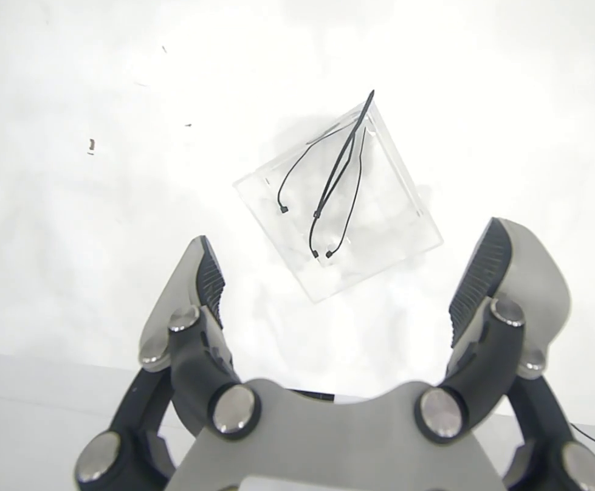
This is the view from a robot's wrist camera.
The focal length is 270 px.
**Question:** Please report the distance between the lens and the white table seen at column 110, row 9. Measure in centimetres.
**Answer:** That's 17.9 cm.

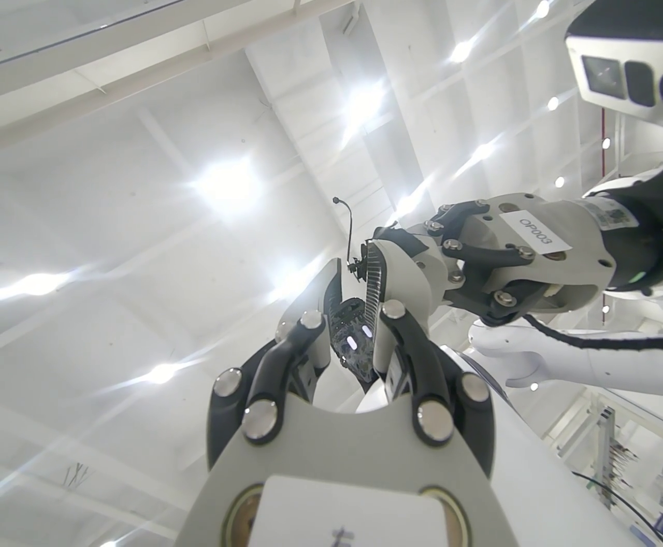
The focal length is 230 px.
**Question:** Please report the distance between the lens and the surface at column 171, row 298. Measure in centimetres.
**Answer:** That's 228.0 cm.

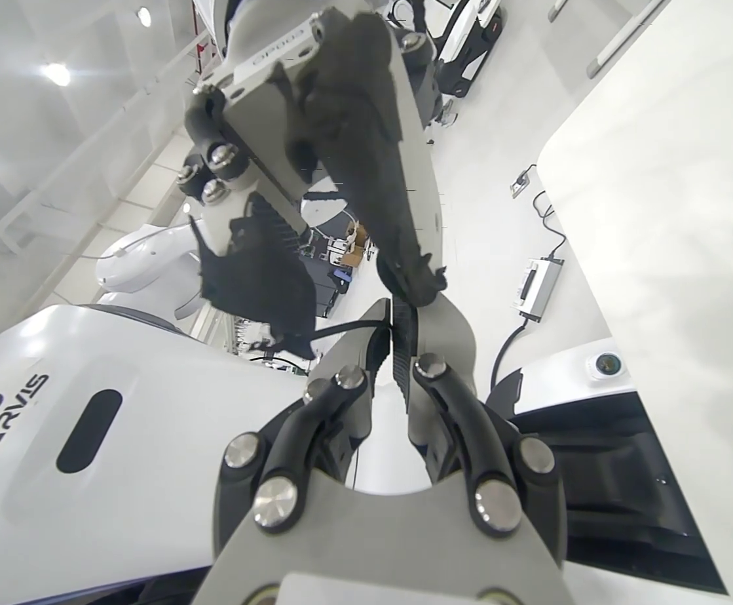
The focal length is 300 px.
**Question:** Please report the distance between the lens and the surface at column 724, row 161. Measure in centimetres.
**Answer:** That's 27.2 cm.

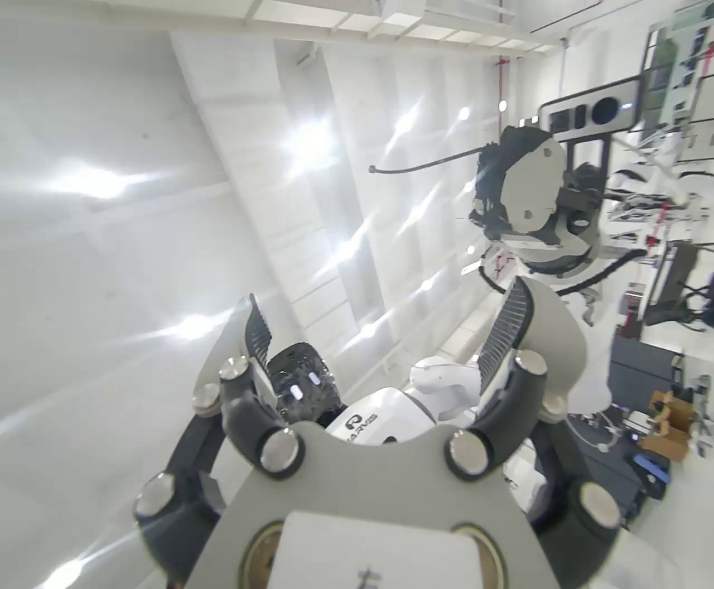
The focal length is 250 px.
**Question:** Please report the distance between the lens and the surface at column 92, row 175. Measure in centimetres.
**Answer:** That's 187.3 cm.

